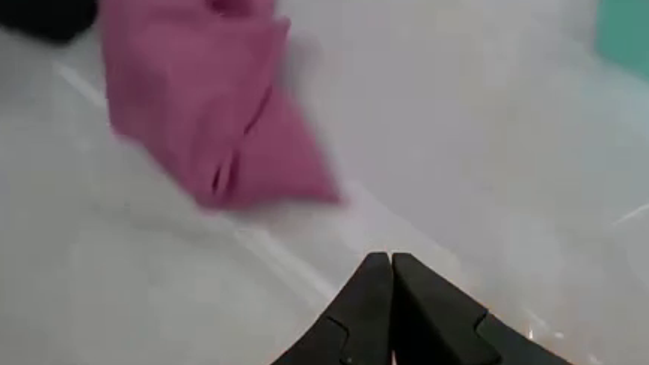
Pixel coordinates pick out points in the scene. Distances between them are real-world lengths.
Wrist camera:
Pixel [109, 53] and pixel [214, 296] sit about 7.5 inches from each other.
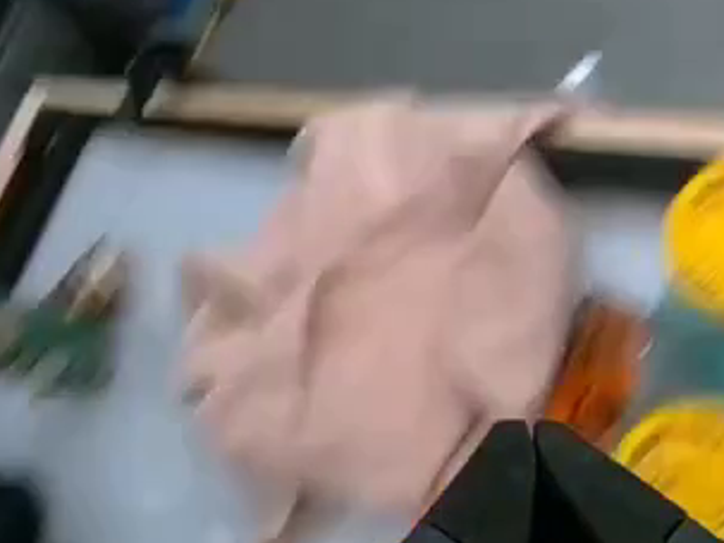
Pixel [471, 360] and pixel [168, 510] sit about 9.7 inches from each other.
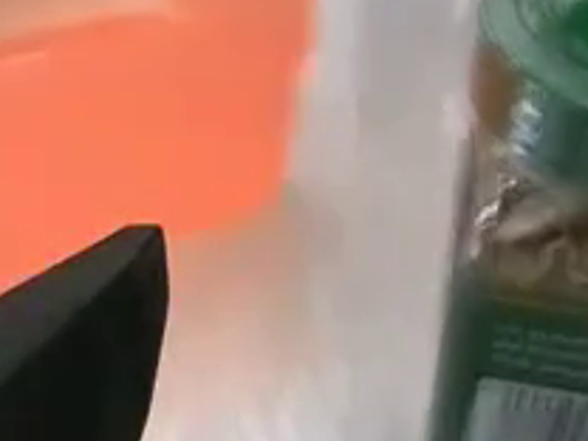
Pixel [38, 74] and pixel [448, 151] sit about 4.8 inches from each other.
